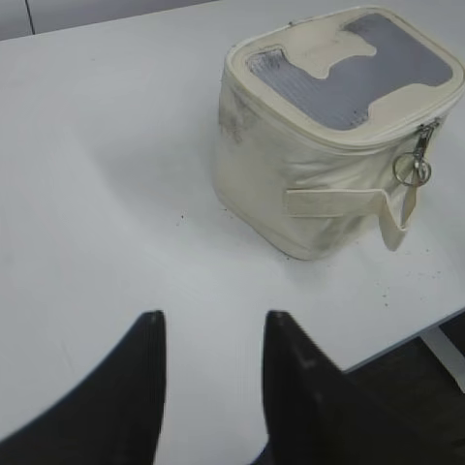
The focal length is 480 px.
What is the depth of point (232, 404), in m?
0.34
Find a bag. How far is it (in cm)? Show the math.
Location: (335, 101)
Endpoints: (221, 88), (430, 167)
Size in pixels = sqrt((430 - 221)^2 + (167 - 88)^2) = 223 px
Actual size ≈ 17.2 cm
Depth = focal length * actual size / size in pixels = 480 * 17.2 / 223 = 37.0 cm
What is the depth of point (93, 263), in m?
0.41
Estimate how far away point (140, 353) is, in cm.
9.3
